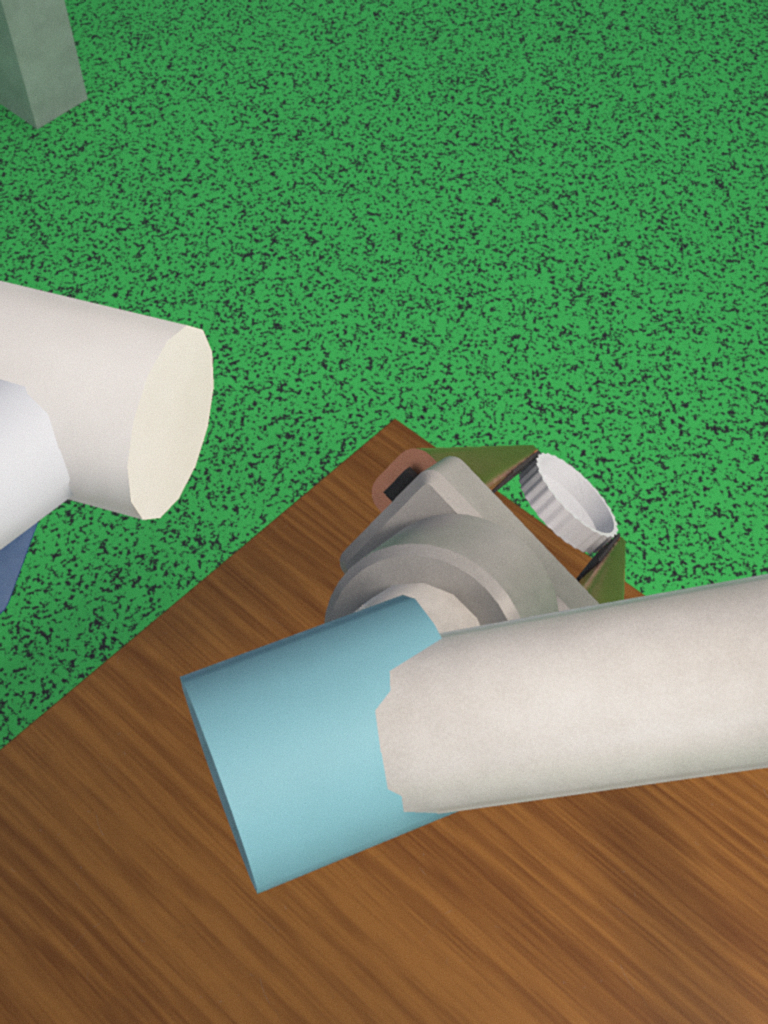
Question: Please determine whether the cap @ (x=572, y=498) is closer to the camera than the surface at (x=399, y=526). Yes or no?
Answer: no

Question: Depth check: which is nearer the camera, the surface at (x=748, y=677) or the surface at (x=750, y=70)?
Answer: the surface at (x=748, y=677)

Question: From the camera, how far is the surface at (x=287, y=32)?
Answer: 2852 millimeters

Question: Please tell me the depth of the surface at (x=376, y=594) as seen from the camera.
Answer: 413 millimeters

